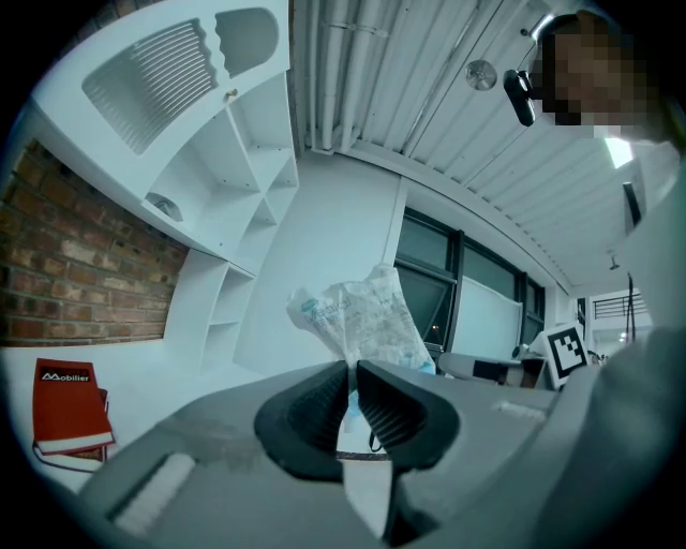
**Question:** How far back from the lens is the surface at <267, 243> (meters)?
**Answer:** about 0.837 m

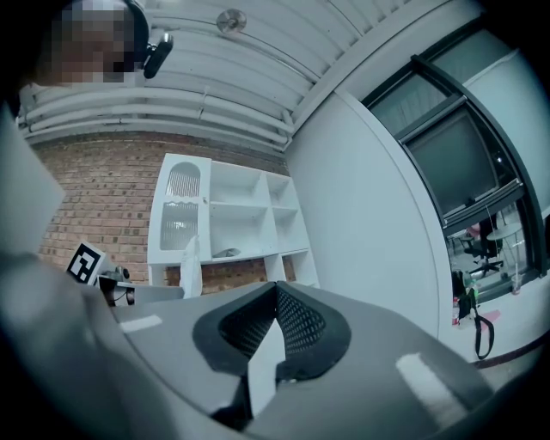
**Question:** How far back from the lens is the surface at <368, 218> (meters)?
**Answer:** about 0.838 m

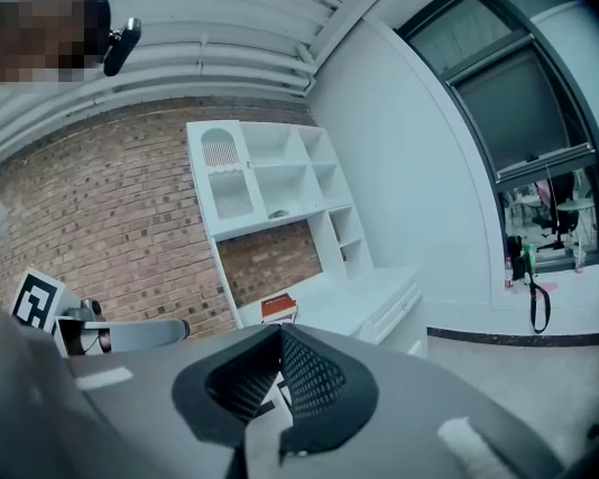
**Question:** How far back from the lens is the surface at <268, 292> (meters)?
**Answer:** about 1.092 m

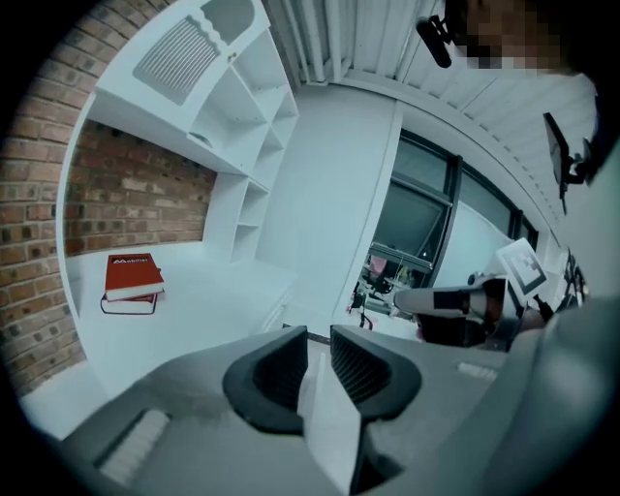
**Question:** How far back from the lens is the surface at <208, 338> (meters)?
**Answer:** about 0.288 m

